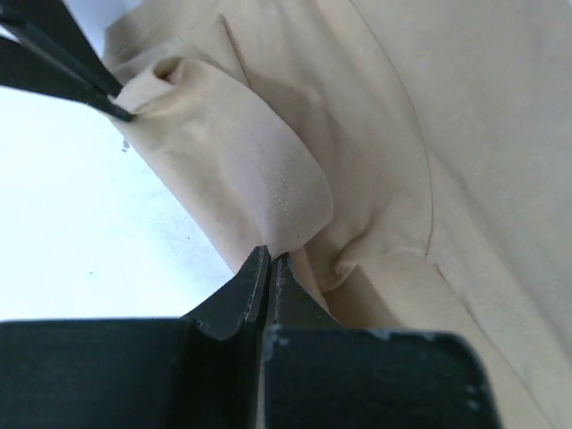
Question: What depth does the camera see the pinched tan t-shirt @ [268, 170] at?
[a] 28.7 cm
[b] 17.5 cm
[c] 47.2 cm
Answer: [b] 17.5 cm

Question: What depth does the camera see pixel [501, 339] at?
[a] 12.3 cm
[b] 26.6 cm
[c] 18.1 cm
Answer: [c] 18.1 cm

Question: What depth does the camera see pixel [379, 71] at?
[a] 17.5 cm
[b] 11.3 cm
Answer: [a] 17.5 cm

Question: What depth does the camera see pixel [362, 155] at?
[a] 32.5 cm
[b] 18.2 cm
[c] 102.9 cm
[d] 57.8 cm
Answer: [b] 18.2 cm

